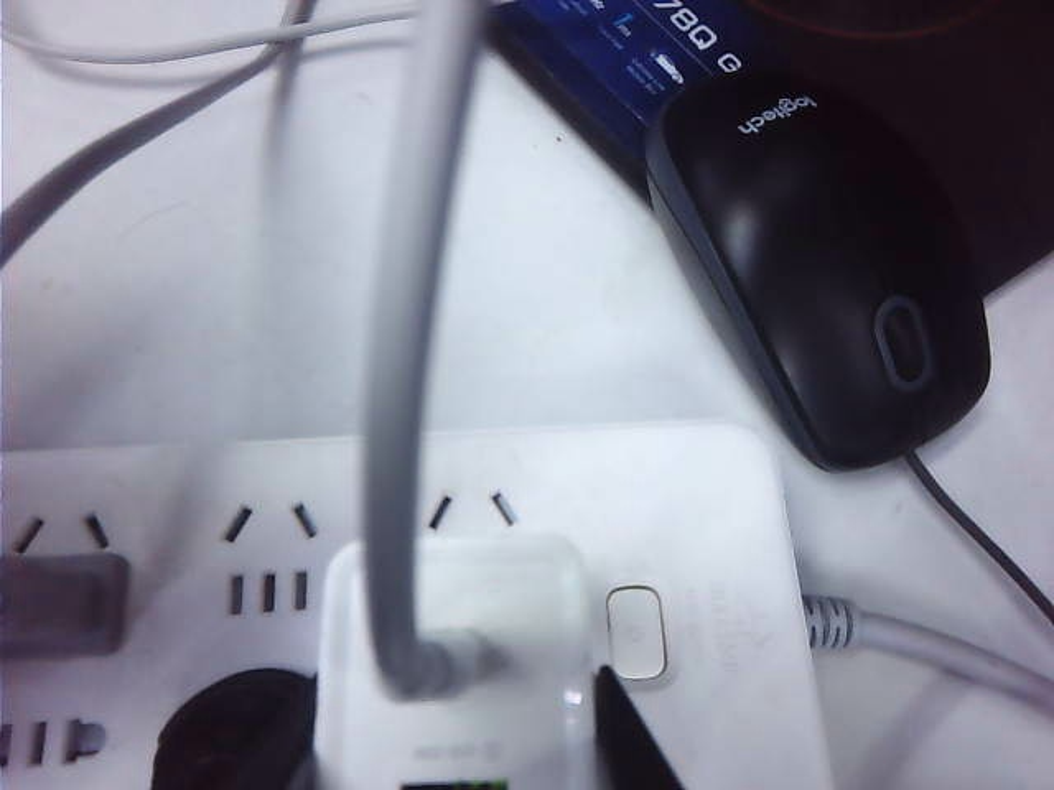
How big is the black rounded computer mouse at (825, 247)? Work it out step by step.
Actual size ~ 10.4 cm
Edges: (719, 78), (941, 430)
Size in the image = sqrt((941 - 719)**2 + (430 - 78)**2) = 416 px
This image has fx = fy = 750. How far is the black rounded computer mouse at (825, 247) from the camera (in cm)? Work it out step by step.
Depth = focal length * actual size / size in the image = 750 * 10.4 / 416 = 18.8 cm
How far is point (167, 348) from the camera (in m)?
0.200
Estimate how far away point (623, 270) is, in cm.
21.7
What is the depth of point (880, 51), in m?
0.232
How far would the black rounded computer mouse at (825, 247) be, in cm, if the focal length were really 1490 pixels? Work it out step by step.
Depth = focal length * actual size / size in the image = 1490 * 10.4 / 416 = 37.2 cm
